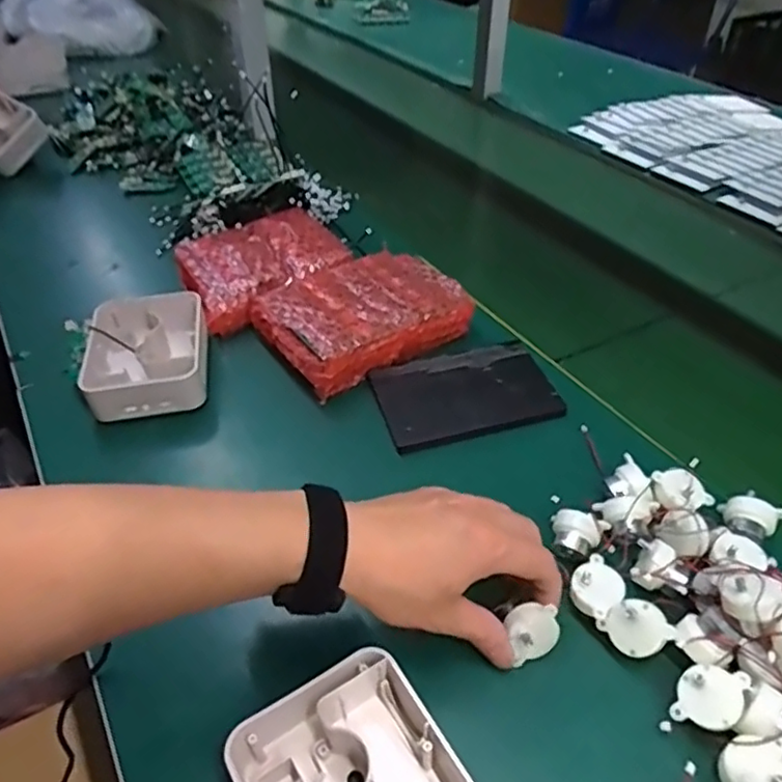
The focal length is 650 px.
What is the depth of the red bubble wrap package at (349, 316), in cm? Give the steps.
Opposite edges: (283, 358), (453, 279)
Actual size ≈ 18.1 cm
Apparent size = √((453 − 283)² + (358 − 279)²) = 187 px
Distance = focal length × actual size ÷ apparent size = 650 × 18.1 ÷ 187 = 62.9 cm
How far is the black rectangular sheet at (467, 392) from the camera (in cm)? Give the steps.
Opposite edges: (381, 414), (545, 375)
Actual size ≈ 14.8 cm
Apparent size = √((545 − 381)² + (414 − 375)²) = 169 px
Distance = focal length × actual size ÷ apparent size = 650 × 14.8 ÷ 169 = 56.9 cm
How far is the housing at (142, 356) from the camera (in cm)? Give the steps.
Opposite edges: (143, 296), (142, 418)
Actual size ≈ 11.2 cm
Apparent size = √((143 − 142)² + (418 − 296)²) = 122 px
Distance = focal length × actual size ÷ apparent size = 650 × 11.2 ÷ 122 = 59.7 cm
